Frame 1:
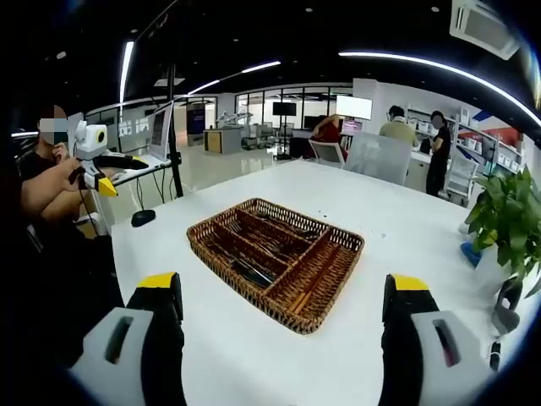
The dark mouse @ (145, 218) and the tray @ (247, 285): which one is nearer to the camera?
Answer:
the tray
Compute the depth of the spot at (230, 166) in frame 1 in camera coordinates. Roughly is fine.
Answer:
162 inches
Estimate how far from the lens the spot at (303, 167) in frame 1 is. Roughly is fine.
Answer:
43 inches
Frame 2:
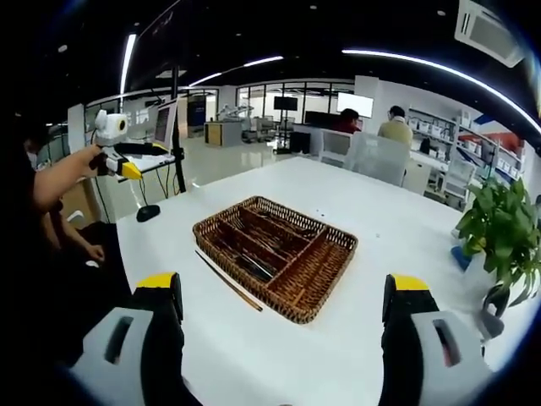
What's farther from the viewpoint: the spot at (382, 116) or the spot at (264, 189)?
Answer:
the spot at (382, 116)
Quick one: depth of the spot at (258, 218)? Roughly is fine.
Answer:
20 inches
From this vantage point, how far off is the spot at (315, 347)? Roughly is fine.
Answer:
9 inches
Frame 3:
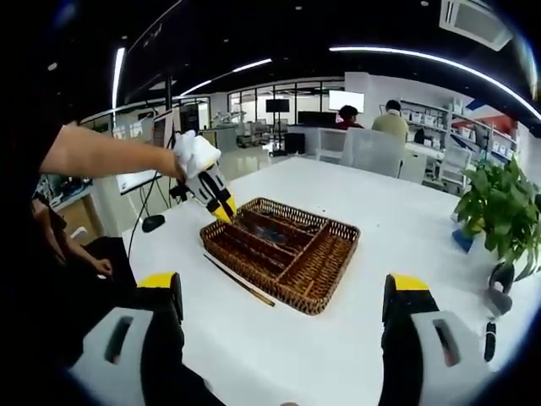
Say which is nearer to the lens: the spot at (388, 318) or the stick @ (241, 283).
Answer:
the spot at (388, 318)
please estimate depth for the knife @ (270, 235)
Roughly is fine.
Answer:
19 inches
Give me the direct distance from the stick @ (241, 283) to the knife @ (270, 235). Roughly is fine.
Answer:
7 inches
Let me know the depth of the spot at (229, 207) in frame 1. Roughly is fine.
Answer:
24 inches
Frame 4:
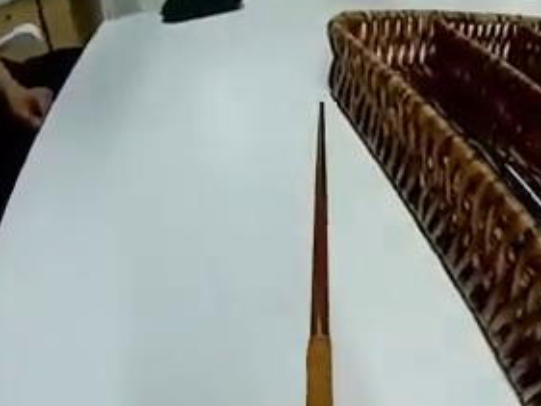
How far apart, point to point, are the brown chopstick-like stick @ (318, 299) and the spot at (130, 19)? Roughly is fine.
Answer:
19 inches
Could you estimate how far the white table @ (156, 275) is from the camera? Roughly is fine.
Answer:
7 inches
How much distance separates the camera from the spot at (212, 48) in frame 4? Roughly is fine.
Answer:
14 inches
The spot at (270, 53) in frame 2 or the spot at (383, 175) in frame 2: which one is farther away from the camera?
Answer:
the spot at (270, 53) in frame 2
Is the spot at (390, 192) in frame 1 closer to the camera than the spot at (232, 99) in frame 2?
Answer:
yes
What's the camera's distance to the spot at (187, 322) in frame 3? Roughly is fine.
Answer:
10 inches
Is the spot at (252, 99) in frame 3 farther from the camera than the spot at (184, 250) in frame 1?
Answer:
yes
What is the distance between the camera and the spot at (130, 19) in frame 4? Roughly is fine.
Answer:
19 inches
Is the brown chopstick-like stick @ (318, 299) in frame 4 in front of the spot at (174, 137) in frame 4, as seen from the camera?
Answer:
yes
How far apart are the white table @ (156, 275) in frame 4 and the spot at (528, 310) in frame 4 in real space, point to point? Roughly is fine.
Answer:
6 inches
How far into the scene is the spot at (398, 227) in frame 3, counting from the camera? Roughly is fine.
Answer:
20 inches
